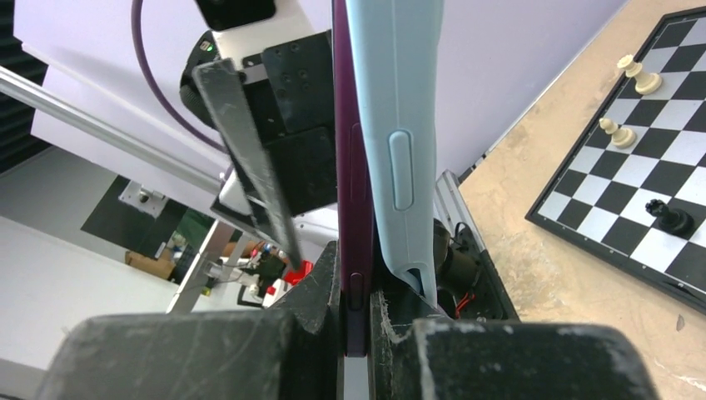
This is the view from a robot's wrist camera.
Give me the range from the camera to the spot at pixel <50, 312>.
About 2.223 meters
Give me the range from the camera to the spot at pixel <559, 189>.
About 0.481 meters
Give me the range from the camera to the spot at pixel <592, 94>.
About 0.537 meters
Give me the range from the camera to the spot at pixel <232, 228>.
About 1.237 meters
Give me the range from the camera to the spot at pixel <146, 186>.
About 1.028 meters
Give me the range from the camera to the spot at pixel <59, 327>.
About 2.194 meters
